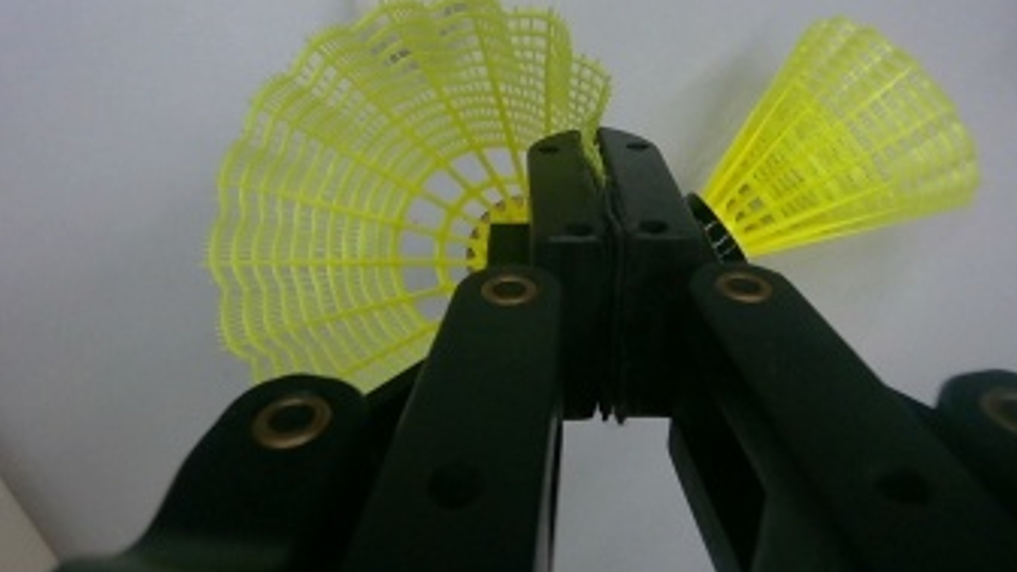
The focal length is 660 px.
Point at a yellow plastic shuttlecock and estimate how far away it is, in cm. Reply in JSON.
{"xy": [845, 158], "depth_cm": 16.4}
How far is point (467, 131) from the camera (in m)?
0.169
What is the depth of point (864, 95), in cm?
16.1
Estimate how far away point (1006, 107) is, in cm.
22.8
